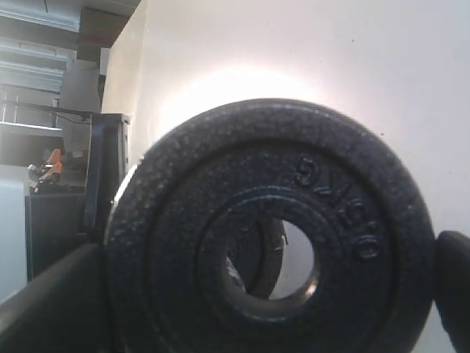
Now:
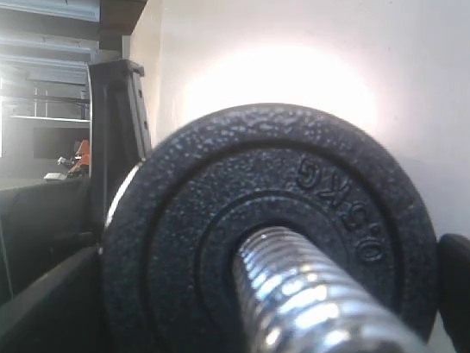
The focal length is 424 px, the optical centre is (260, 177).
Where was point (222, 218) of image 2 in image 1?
moved
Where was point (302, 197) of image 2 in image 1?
moved
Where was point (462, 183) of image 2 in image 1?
hidden
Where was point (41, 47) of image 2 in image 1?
[17, 52]
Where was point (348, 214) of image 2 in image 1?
moved
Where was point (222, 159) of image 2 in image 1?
moved
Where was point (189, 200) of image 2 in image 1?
moved
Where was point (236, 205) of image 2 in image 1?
moved
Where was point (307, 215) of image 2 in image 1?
moved
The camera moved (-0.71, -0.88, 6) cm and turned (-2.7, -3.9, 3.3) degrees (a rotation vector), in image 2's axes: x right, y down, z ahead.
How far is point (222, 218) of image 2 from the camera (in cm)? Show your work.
Match in image 1: it moved, so can't triangulate
Depth by eye ≈ 9.7 cm
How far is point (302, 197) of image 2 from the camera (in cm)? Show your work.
Match in image 1: it moved, so can't triangulate
Depth by eye ≈ 9.9 cm
